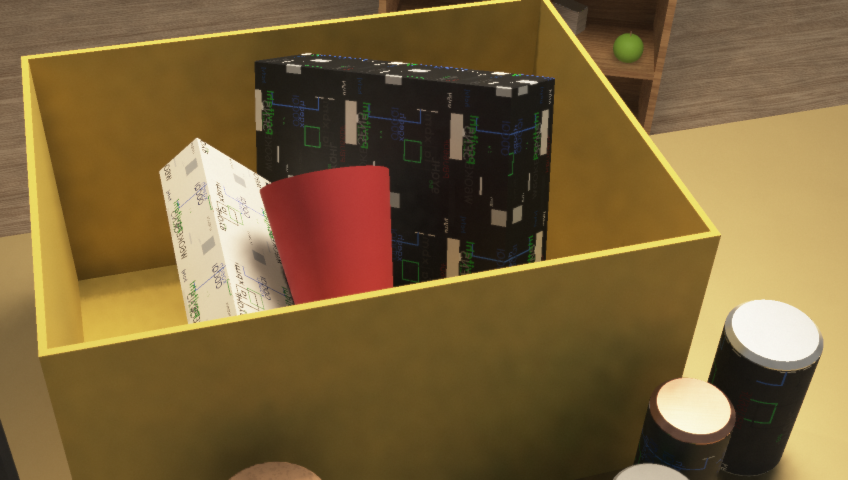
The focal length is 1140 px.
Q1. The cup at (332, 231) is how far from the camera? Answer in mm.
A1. Around 682 millimetres

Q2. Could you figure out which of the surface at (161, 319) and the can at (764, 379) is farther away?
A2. The surface at (161, 319)

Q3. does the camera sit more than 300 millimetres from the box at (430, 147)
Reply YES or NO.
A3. YES

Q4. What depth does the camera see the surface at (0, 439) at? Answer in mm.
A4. Around 514 millimetres

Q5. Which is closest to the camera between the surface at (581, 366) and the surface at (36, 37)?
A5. The surface at (581, 366)

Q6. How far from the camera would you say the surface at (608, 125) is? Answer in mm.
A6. Around 819 millimetres

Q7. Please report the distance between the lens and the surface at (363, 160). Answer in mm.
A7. Around 783 millimetres

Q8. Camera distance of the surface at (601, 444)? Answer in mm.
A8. Around 805 millimetres

